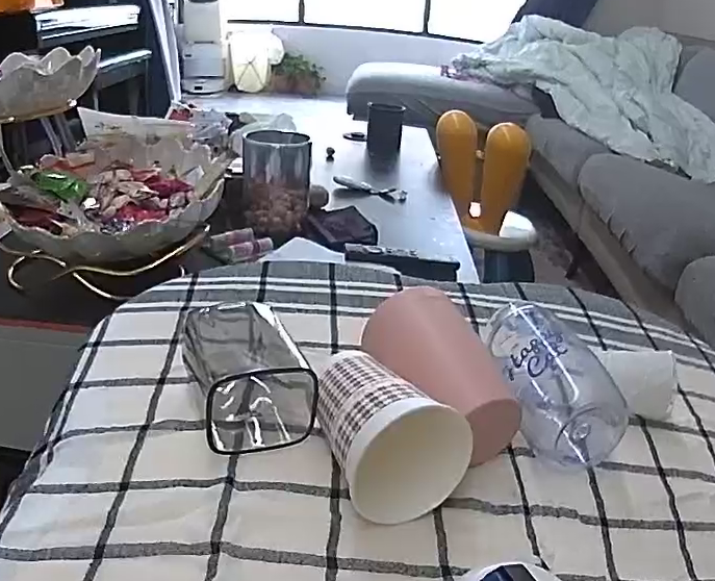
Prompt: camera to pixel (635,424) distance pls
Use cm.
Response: 44.9 centimetres.

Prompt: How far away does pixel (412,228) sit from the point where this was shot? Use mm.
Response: 1005 millimetres.

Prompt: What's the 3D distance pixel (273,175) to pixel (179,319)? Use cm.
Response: 41.9 centimetres.

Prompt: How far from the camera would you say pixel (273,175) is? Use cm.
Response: 87.6 centimetres.

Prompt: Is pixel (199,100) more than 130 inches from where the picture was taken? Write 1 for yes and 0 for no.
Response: 1

